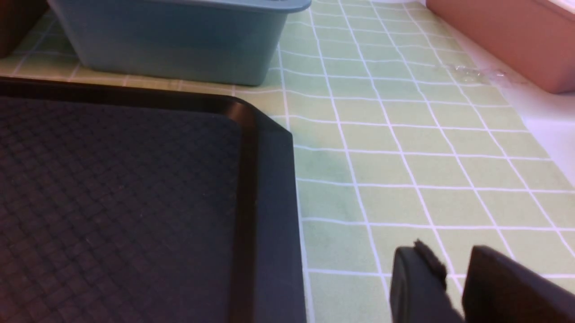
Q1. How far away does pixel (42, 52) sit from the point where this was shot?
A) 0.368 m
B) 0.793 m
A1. A

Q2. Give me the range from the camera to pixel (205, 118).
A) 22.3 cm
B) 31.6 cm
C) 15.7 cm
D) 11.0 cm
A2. B

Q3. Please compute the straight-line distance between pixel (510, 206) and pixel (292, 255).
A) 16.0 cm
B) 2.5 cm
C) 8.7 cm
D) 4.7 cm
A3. A

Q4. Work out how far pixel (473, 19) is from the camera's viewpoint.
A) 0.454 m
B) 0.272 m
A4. A

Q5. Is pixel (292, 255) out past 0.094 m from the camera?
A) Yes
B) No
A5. A

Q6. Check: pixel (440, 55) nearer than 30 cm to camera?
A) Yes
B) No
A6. B

